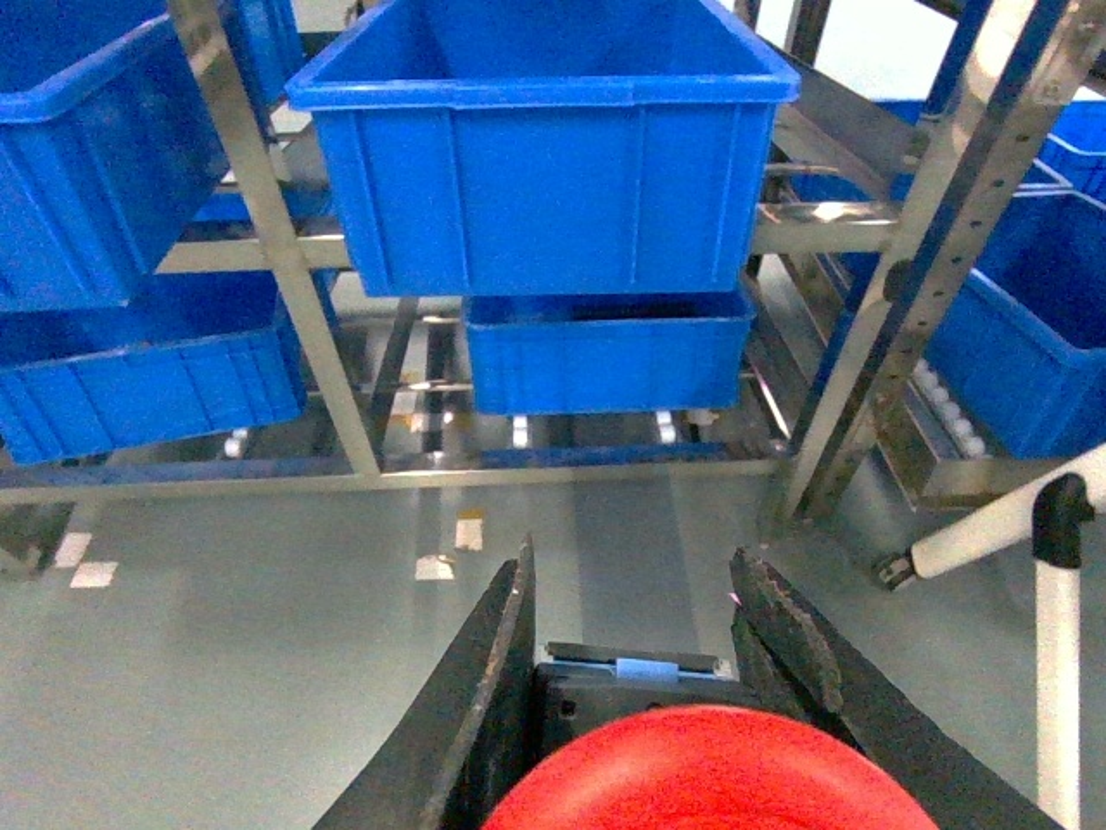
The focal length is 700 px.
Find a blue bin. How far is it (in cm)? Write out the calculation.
Location: (521, 146)
Edge pixels: (322, 147), (766, 147)
Size in pixels = 766 - 322 = 444 px
Physical size ≈ 32.1 cm
Distance from the camera = focal length * physical size / size in pixels = 700 * 32.1 / 444 = 50.6 cm
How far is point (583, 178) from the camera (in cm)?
51.3
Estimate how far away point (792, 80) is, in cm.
47.7
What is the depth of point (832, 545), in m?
1.24
